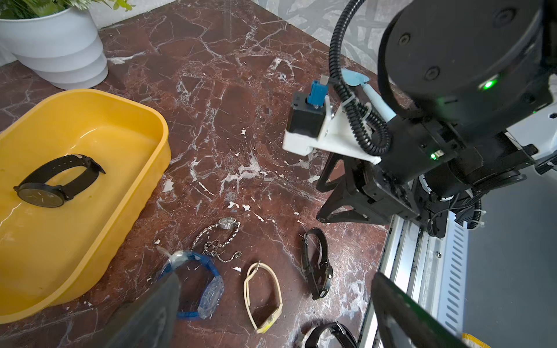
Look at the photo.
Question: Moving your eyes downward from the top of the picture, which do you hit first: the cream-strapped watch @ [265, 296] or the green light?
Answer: the green light

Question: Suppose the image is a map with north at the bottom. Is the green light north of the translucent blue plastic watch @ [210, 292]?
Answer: no

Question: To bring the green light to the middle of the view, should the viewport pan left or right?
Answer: right

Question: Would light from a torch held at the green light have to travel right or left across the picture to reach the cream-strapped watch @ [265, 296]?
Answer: left

